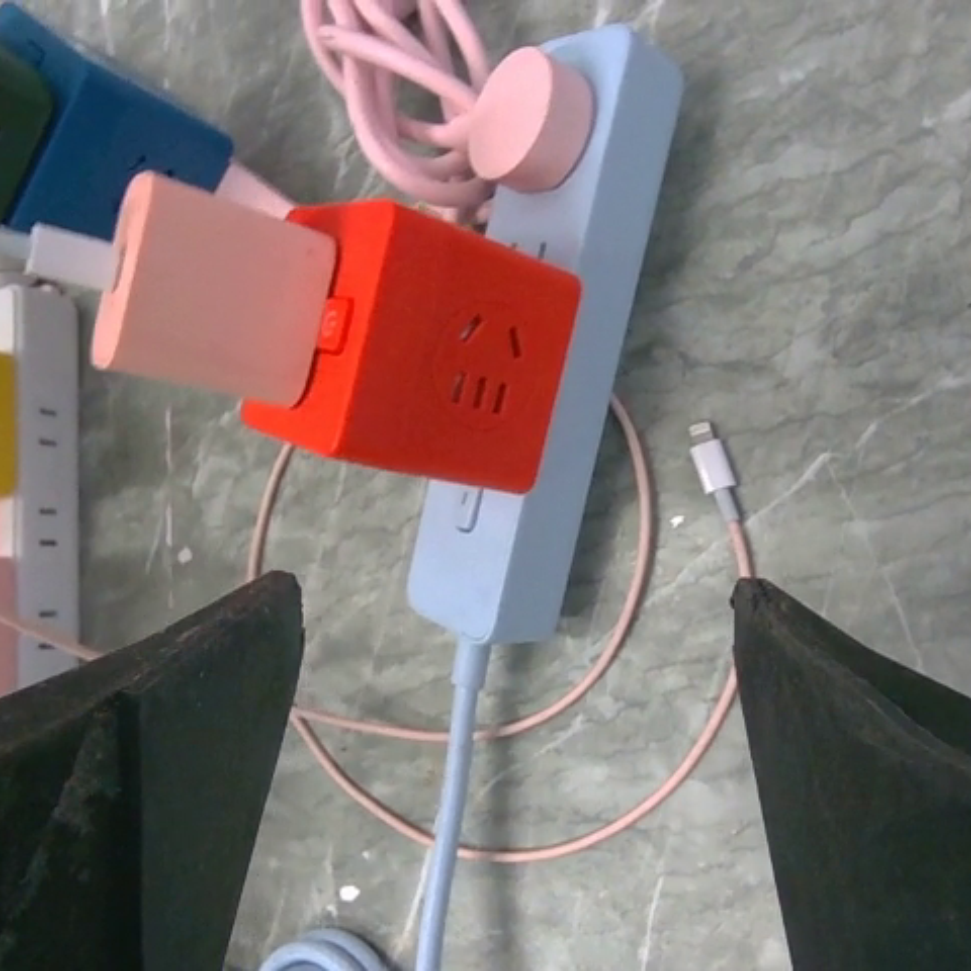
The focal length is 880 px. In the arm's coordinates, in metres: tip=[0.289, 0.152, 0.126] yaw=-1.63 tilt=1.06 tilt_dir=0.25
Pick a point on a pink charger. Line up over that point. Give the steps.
Pink charger: pixel (211, 284)
Going straight down, the gripper lands at: (722, 587)
Gap right in the image ≈ -0.072 m
Gap up in the image ≈ 0.065 m
Image right, in the arm's axes = (cos(yaw), sin(yaw)) = (cos(-1.63), sin(-1.63)) = (-0.059, -0.998)
Image up, in the arm's axes = (-sin(yaw), cos(yaw)) = (0.998, -0.059)
Move = gap right × image right + gap up × image up = -0.072 × (-0.059, -0.998) + 0.065 × (0.998, -0.059) = (0.069, 0.068) m
Target = tip + move = (0.289, 0.152) + (0.069, 0.068) = (0.358, 0.220) m
Length of the move = √(0.069² + 0.068²) = 0.097 m
Lined up already (within 0.02 m)? 0.097 ≥ 0.02, so no
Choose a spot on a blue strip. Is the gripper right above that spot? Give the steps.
Blue strip: pixel (587, 365)
Going straight down, the gripper lands at: (722, 587)
Gap right in the image ≈ -0.027 m
Gap up in the image ≈ 0.062 m
Image right, in the arm's axes = (cos(yaw), sin(yaw)) = (cos(-1.63), sin(-1.63)) = (-0.059, -0.998)
Image up, in the arm's axes = (-sin(yaw), cos(yaw)) = (0.998, -0.059)
Move = gap right × image right + gap up × image up = -0.027 × (-0.059, -0.998) + 0.062 × (0.998, -0.059) = (0.063, 0.023) m
Target = tip + move = (0.289, 0.152) + (0.063, 0.023) = (0.352, 0.175) m
Length of the move = √(0.063² + 0.023²) = 0.067 m
Lined up (within 0.02 m)? 0.067 ≥ 0.02, so no
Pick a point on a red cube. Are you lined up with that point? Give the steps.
Red cube: pixel (423, 365)
Going straight down, the gripper lands at: (722, 587)
Gap right in the image ≈ -0.042 m
Gap up in the image ≈ 0.051 m
Image right, in the arm's axes = (cos(yaw), sin(yaw)) = (cos(-1.63), sin(-1.63)) = (-0.059, -0.998)
Image up, in the arm's axes = (-sin(yaw), cos(yaw)) = (0.998, -0.059)
Move = gap right × image right + gap up × image up = -0.042 × (-0.059, -0.998) + 0.051 × (0.998, -0.059) = (0.053, 0.039) m
Target = tip + move = (0.289, 0.152) + (0.053, 0.039) = (0.342, 0.191) m
Length of the move = √(0.053² + 0.039²) = 0.066 m
Lined up (within 0.02 m)? 0.066 ≥ 0.02, so no
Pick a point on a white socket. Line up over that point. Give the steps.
White socket: pixel (45, 405)
Going straight down, the gripper lands at: (722, 587)
Gap right in the image ≈ -0.276 m
Gap up in the image ≈ 0.073 m
Image right, in the arm's axes = (cos(yaw), sin(yaw)) = (cos(-1.63), sin(-1.63)) = (-0.059, -0.998)
Image up, in the arm's axes = (-sin(yaw), cos(yaw)) = (0.998, -0.059)
Move = gap right × image right + gap up × image up = -0.276 × (-0.059, -0.998) + 0.073 × (0.998, -0.059) = (0.089, 0.271) m
Target = tip + move = (0.289, 0.152) + (0.089, 0.271) = (0.378, 0.423) m
Length of the move = √(0.089² + 0.271²) = 0.285 m
Lined up already (within 0.02 m)? 0.285 ≥ 0.02, so no
